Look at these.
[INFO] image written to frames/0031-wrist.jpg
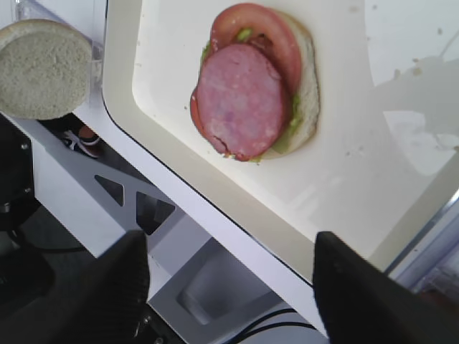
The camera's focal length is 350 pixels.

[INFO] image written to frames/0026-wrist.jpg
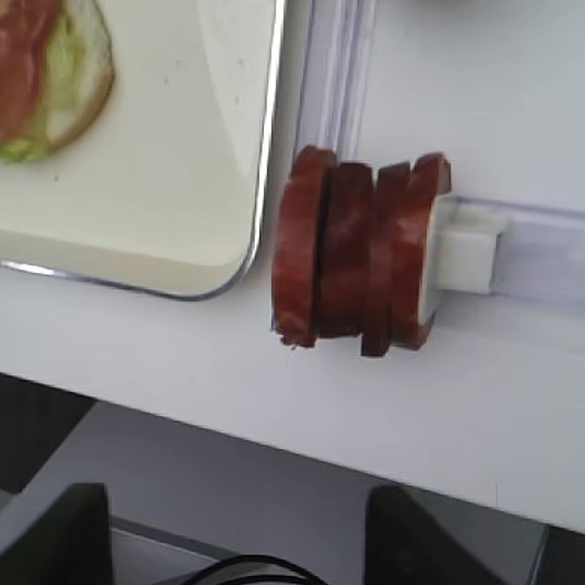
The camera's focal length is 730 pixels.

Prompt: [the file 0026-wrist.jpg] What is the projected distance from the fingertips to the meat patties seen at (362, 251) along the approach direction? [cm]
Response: About 11.8 centimetres.

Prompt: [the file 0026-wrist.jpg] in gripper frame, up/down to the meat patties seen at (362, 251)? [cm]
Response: Up by 1.7 centimetres.

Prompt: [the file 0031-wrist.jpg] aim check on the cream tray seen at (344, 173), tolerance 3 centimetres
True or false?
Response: False.

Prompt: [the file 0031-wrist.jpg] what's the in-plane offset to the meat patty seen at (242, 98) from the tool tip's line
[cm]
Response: Right by 0.7 centimetres, up by 3.6 centimetres.

